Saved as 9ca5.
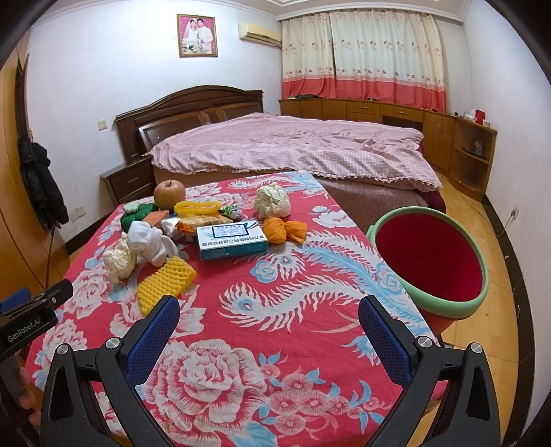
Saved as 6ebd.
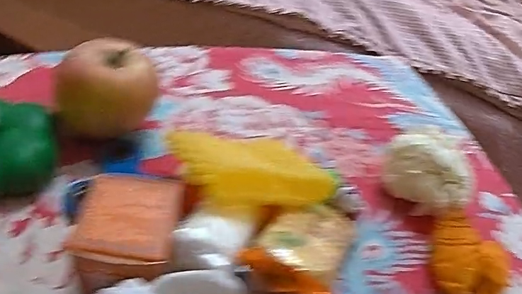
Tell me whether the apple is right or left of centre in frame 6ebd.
Left
